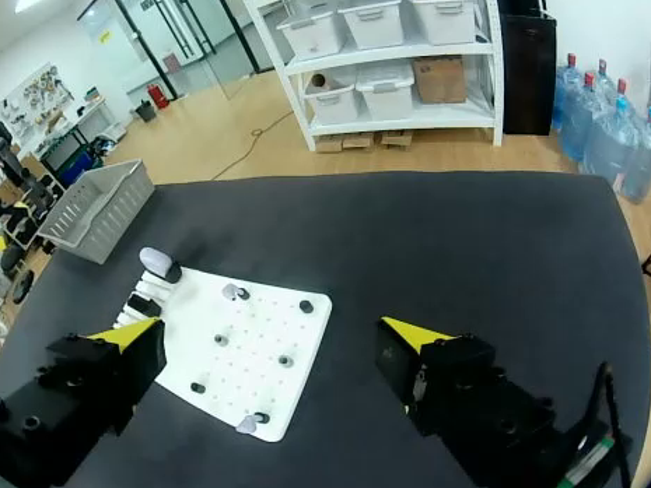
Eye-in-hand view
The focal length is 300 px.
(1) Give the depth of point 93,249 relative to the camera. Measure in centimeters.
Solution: It's 43.5cm away.
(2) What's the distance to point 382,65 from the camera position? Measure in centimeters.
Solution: That's 141.0cm.
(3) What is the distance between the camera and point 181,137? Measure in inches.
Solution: Depth: 105.5in.
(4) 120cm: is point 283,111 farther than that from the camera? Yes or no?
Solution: yes
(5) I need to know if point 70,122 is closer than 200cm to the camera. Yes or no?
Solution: no
